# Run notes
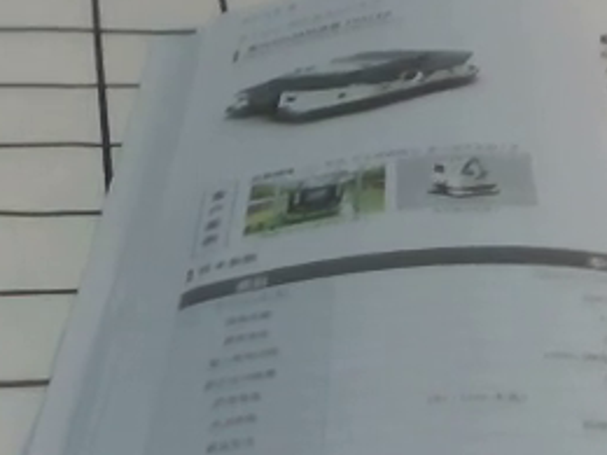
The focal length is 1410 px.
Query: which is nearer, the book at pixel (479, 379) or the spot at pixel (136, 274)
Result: the book at pixel (479, 379)
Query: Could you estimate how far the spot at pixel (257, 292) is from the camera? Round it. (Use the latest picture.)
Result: approx. 37 centimetres
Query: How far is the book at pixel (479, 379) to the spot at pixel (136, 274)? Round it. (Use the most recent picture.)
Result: approx. 11 centimetres
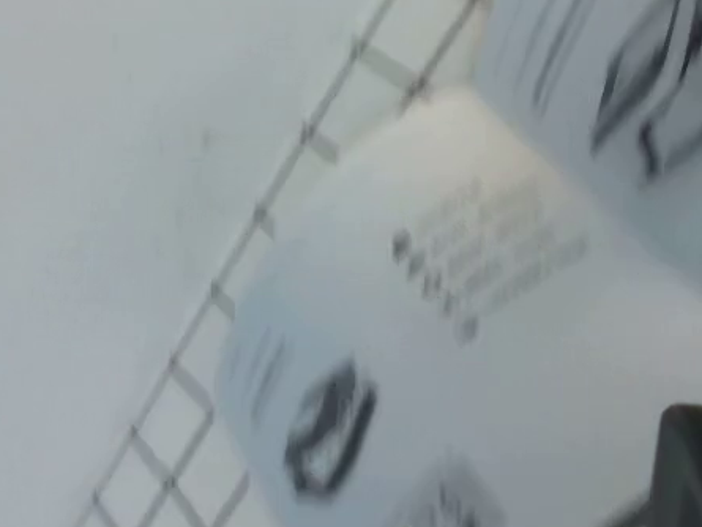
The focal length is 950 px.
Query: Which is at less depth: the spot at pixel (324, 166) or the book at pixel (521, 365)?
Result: the book at pixel (521, 365)
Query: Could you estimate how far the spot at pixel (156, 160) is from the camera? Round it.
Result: approx. 39 centimetres
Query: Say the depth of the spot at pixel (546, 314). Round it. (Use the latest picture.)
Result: approx. 32 centimetres
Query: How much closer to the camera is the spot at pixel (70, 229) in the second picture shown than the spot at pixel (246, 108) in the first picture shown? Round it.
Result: 8 centimetres
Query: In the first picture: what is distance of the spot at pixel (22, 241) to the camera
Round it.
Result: approx. 42 centimetres
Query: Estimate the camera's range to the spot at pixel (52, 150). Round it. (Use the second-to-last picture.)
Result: approx. 46 centimetres
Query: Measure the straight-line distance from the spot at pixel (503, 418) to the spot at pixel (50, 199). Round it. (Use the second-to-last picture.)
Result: approx. 18 centimetres
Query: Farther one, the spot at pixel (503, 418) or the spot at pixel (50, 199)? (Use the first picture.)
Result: the spot at pixel (50, 199)
